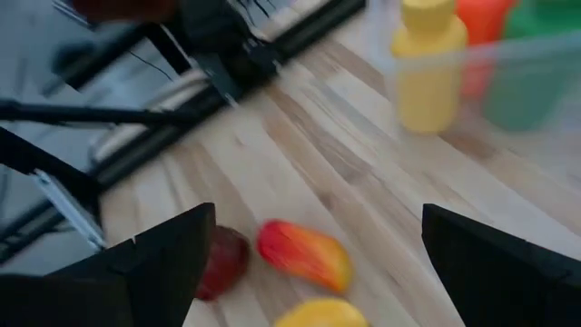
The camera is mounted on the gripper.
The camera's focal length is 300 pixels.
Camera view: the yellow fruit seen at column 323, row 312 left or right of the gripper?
right
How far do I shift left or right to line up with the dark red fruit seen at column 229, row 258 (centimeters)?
left 8.1 cm
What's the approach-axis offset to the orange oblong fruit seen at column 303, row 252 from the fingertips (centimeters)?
16.6 cm
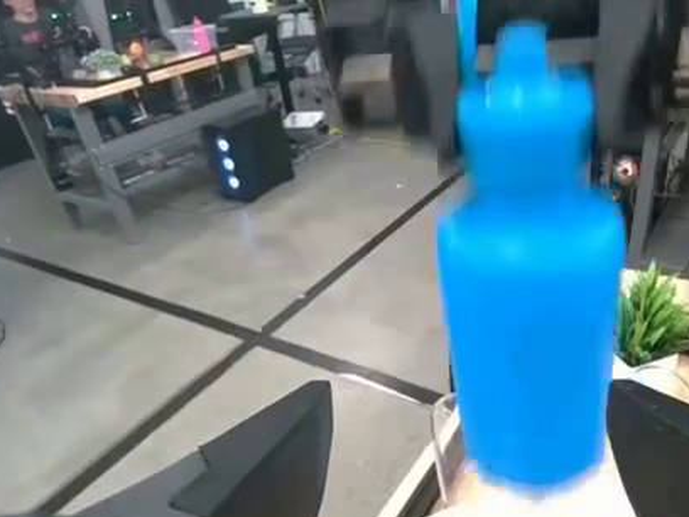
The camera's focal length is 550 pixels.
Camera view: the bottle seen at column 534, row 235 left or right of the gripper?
right
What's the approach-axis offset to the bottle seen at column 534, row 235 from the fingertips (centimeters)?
8.6 cm
